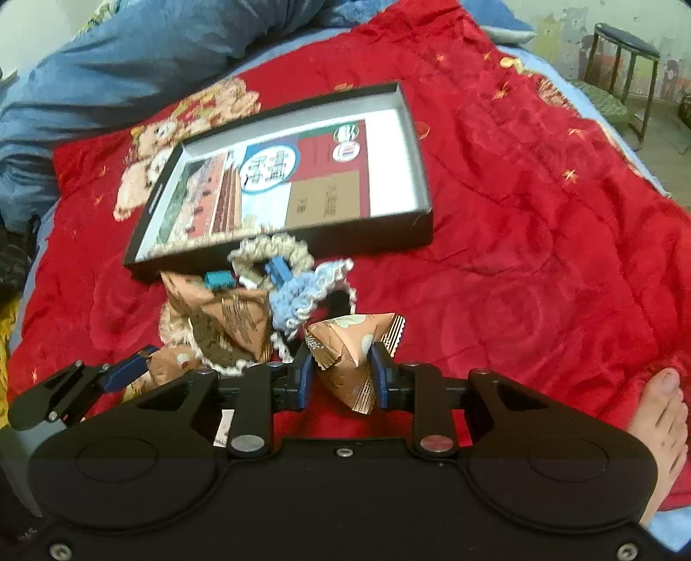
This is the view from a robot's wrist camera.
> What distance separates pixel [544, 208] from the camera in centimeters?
23.8
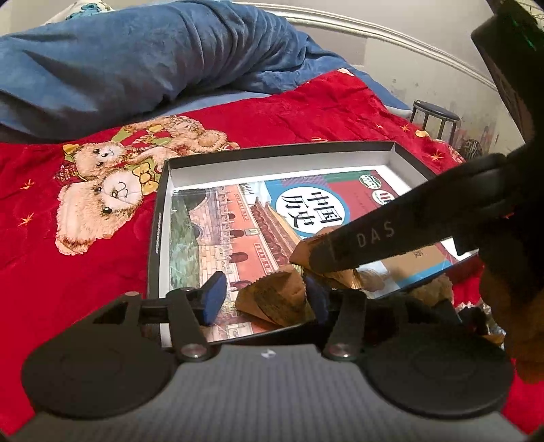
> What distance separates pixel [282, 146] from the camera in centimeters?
29.5
